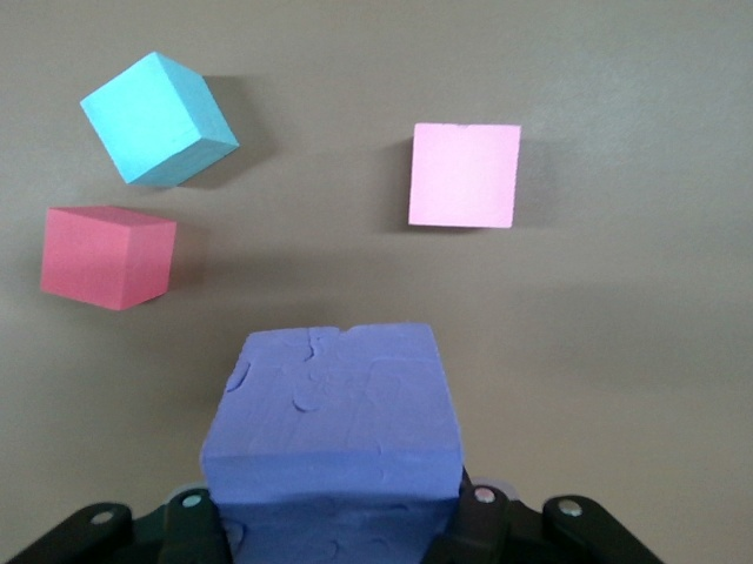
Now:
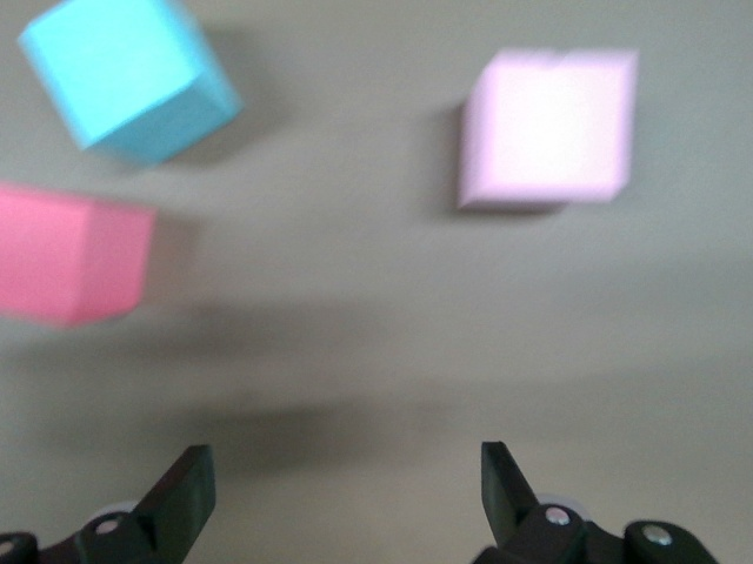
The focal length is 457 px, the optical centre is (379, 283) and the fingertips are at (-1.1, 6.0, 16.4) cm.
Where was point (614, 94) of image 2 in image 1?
[508, 153]
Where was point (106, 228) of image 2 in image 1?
[143, 240]
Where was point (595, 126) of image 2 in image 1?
[493, 176]
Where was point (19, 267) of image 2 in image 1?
[85, 269]
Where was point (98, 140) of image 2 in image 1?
[135, 178]
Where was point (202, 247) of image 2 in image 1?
[214, 245]
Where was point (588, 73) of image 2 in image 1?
[489, 135]
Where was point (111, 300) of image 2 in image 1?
[148, 289]
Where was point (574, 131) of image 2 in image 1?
[478, 179]
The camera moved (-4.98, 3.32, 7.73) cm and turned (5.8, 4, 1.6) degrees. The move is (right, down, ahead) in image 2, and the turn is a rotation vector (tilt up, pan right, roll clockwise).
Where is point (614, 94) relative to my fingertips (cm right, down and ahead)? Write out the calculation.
Same point in image 1: (508, 153)
Lens distortion: small
Without the rotation = (508, 153) rotated by (-5.8, -4, -1.6) degrees = (469, 201)
Parallax in x = 469 - 614 = -145 px
Pixels from centre = 469 - 379 = 90 px
Depth = (focal length * move right - pixels from centre * move ahead) / parallax = (457 * (-4.98) - 90 * 7.73) / (-145) = (-2275.86 - 695.7) / (-145) = -2971.56 / (-145) = 20.5 cm
Right of the camera ~ 10.6 cm
Down from the camera ~ -8.7 cm
From the fingertips = (right, down, depth) - fingertips = (10.6, -8.7, 20.5) - (-1.1, 6.0, 16.4) = (11.7, -14.7, 4.1) cm
If I closed now, would that point be between the fingertips? no
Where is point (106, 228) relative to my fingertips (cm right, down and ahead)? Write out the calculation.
Same point in image 1: (143, 240)
Lens distortion: small
Without the rotation = (143, 240) rotated by (-5.8, -4, -1.6) degrees = (101, 293)
Parallax in y = 293 - 228 = 65 px
Pixels from centre = 293 - 283 = 10 px
Depth = (focal length * move down - pixels from centre * move ahead) / parallax = (457 * 3.32 - 10 * 7.73) / 65 = (1517.24 - 77.3) / 65 = 1439.94 / 65 = 22.2 cm
Right of the camera = (x - centre x) * depth / focal length = (106 - 379) * 22.2 / 457 = -13.3 cm
Down from the camera = (y - centre y) * depth / focal length = (228 - 283) * 22.2 / 457 = -2.7 cm
From the fingertips = (right, down, depth) - fingertips = (-13.3, -2.7, 22.2) - (-1.1, 6.0, 16.4) = (-12.2, -8.7, 5.8) cm
If I closed now, would that point be between the fingertips? no
